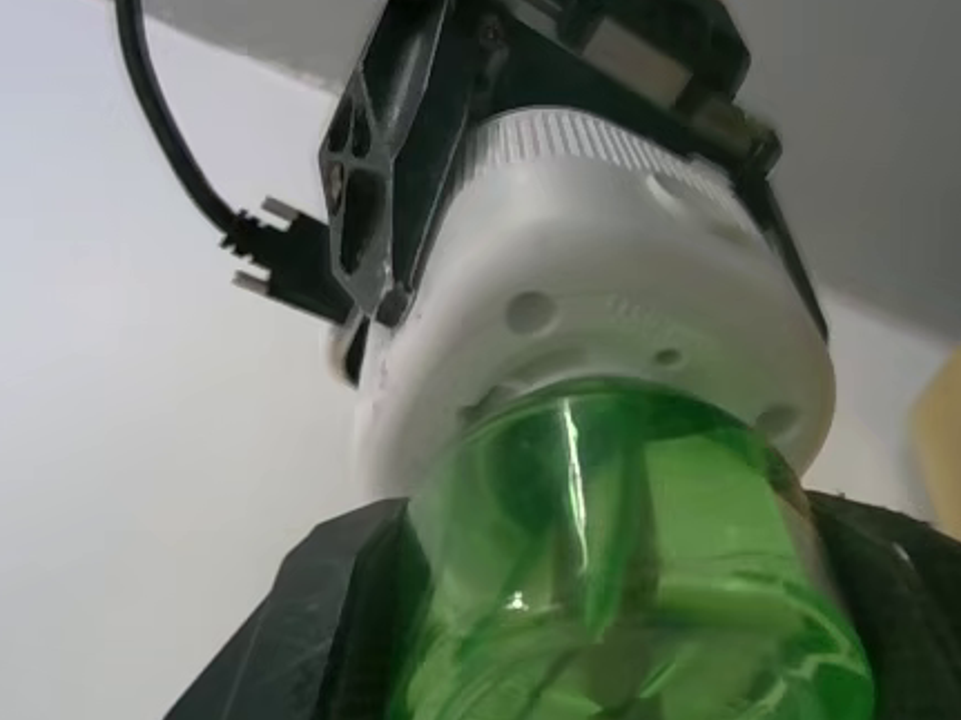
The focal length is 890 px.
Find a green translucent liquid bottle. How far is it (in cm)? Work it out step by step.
Position in the image: (634, 629)
Edge pixels: (428, 607), (859, 642)
Apparent size = sqrt((859 - 428)^2 + (642 - 607)^2) = 432 px
True size: about 3.5 cm
Depth = focal length * true size / apparent size = 890 * 3.5 / 432 = 7.2 cm
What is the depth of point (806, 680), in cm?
7.2
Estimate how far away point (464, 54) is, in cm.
11.8
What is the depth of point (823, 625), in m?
0.072
